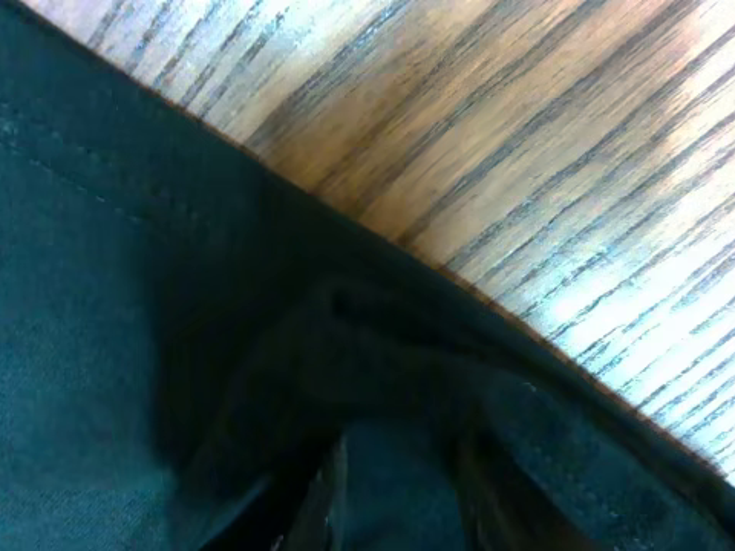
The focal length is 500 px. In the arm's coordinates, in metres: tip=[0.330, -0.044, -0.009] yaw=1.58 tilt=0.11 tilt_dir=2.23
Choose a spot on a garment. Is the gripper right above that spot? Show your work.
Garment: at (152, 296)
Spot straight below the gripper: (400, 456)
Error right in the image ≈ -0.041 m
Error up in the image ≈ 0.034 m
Image right, in the arm's axes = (cos(yaw), sin(yaw)) = (cos(1.58), sin(1.58)) = (-0.009, 1.000)
Image up, in the arm's axes = (-sin(yaw), cos(yaw)) = (-1.000, -0.009)
Move = error right × image right + error up × image up = -0.041 × (-0.009, 1.000) + 0.034 × (-1.000, -0.009) = (-0.034, -0.041) m
Target = tip + move = (0.330, -0.044) + (-0.034, -0.041) = (0.296, -0.085) m
Length of the move = √((-0.034)² + (-0.041)²) = 0.053 m
Lined up (within 0.02 m)? 0.053 ≥ 0.02, so no
